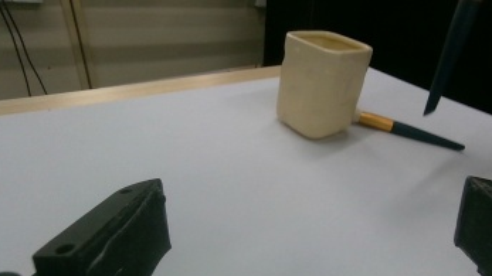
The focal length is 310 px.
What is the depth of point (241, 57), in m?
1.810
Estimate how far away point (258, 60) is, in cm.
190.4
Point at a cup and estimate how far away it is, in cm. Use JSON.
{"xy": [328, 58], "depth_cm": 31.8}
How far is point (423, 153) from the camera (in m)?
0.392
